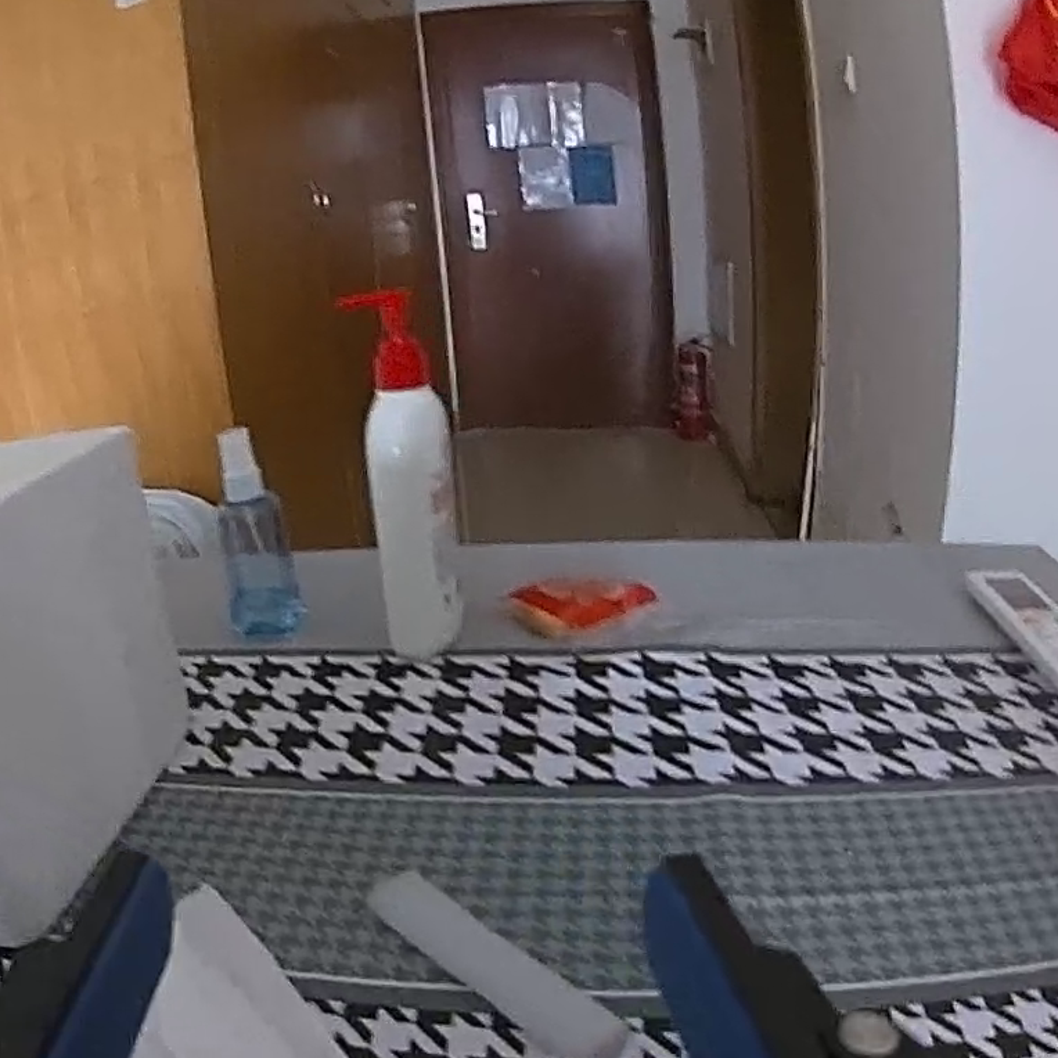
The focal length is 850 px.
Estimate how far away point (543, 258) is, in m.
3.520
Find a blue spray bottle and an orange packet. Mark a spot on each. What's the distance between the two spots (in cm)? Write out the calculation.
Blue spray bottle: at (256, 549), depth: about 49.9 cm
Orange packet: at (579, 604), depth: about 46.7 cm
Gap in the image plane: about 18.9 cm
Depth gap = 49.9 - 46.7 = 3.2 cm
Distance = sqrt(gap in the image plane^2 + depth gap^2) = sqrt(18.9^2 + 3.2^2) = 19.2 cm
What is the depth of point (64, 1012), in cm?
7.9
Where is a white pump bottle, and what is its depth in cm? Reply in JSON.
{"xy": [413, 521], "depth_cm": 44.0}
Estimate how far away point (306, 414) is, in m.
1.911
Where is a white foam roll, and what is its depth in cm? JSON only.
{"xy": [496, 971], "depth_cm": 26.2}
